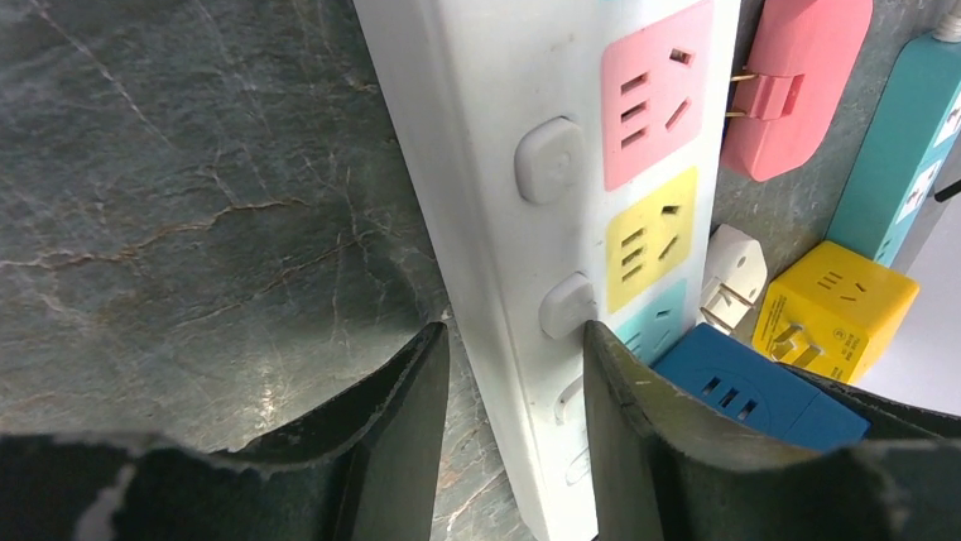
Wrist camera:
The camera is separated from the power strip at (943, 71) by 26.3 cm.
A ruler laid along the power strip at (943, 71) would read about 11.9 cm.
